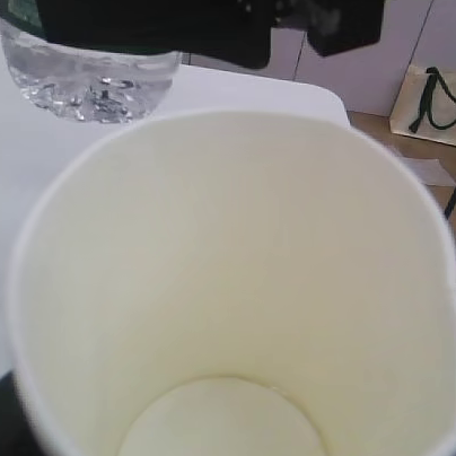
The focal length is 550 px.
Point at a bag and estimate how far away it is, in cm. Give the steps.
Location: (450, 113)
Edge pixels: (436, 142), (451, 72)
Size in pixels = √((451 - 436)² + (142 - 72)²) = 72 px
Actual size ≈ 26.4 cm
Distance from the camera = focal length × actual size / size in pixels = 550 × 26.4 / 72 = 201.7 cm
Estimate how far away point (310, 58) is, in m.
2.089
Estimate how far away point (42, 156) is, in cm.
37.0
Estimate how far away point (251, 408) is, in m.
0.156
